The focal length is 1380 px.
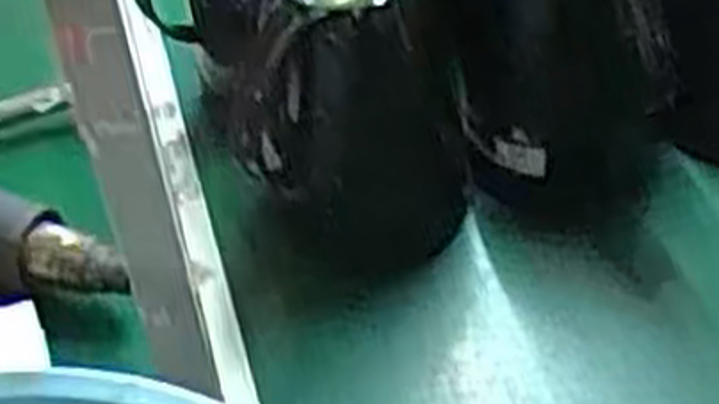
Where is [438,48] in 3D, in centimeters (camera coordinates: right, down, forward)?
(5.1, -9.8, 88.5)

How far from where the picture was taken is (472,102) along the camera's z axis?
2.990 feet

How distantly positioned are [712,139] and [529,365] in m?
0.21

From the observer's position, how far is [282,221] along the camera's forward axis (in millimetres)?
1027

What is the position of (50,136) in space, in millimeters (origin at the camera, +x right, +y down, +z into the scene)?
(-216, -46, 963)

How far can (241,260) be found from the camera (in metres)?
1.06

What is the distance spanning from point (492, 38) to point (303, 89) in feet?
0.46

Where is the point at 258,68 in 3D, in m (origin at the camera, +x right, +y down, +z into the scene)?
(-0.068, -0.090, 0.928)

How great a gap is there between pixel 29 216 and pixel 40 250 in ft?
0.07

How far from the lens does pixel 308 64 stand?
2.996ft

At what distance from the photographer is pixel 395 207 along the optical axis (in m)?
1.00

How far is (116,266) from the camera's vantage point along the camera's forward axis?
837mm

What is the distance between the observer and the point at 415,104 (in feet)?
3.04

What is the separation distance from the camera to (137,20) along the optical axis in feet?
2.96

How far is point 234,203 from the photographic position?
1025 millimetres
